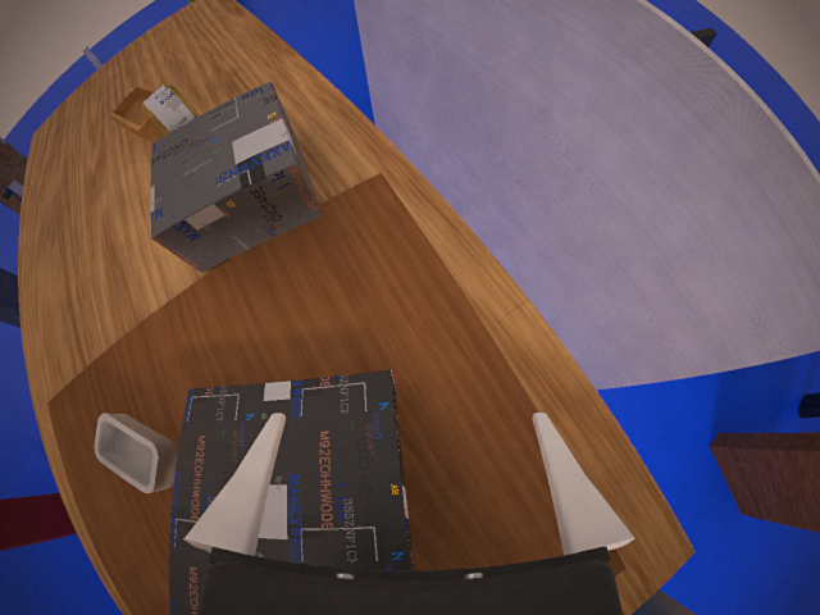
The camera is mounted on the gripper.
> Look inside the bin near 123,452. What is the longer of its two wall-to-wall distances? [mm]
68 mm
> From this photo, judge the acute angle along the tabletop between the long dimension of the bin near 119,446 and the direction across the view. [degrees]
14°
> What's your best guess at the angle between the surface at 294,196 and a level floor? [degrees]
90°
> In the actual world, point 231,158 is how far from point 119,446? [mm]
258 mm
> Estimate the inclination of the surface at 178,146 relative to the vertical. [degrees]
90°
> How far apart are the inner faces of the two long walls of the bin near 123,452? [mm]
33 mm
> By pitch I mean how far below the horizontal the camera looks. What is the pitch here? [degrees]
75°
